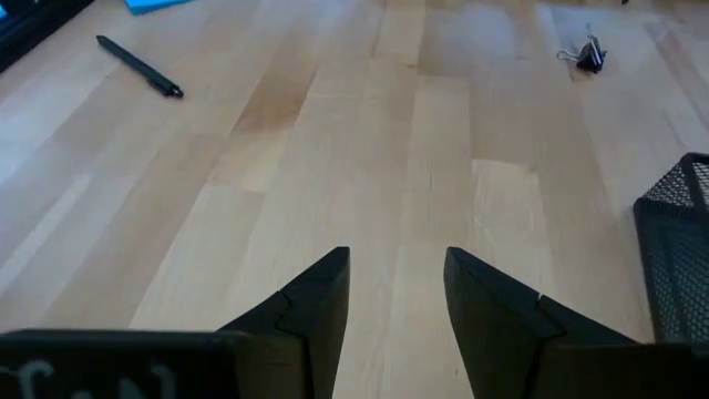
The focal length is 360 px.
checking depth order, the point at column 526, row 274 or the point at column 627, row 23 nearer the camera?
The point at column 526, row 274.

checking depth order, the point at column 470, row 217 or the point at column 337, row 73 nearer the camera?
The point at column 470, row 217.

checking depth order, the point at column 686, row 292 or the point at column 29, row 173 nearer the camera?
The point at column 686, row 292.

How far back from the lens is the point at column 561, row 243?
About 9.0 inches.

